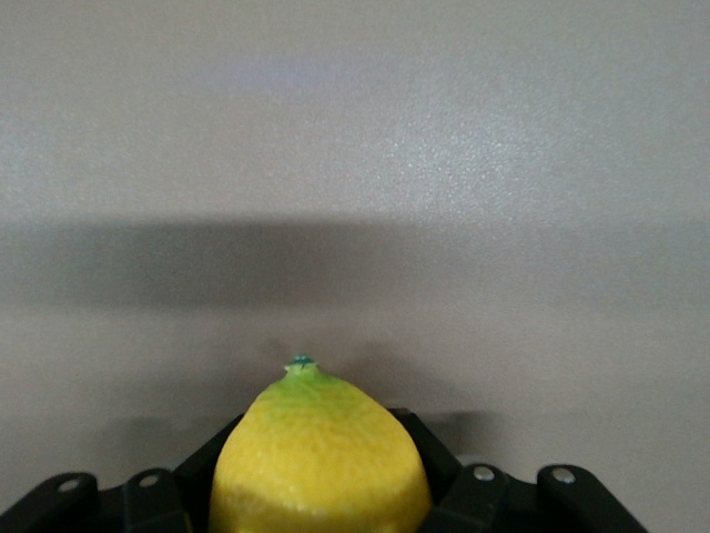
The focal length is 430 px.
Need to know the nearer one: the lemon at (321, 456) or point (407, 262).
lemon at (321, 456)
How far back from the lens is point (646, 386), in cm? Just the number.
14.8
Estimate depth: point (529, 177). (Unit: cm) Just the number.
13.8
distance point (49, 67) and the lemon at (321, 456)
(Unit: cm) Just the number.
14.2
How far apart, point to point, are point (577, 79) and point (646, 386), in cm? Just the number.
10.7
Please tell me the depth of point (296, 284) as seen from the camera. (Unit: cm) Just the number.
14.3
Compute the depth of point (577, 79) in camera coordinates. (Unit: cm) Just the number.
13.4
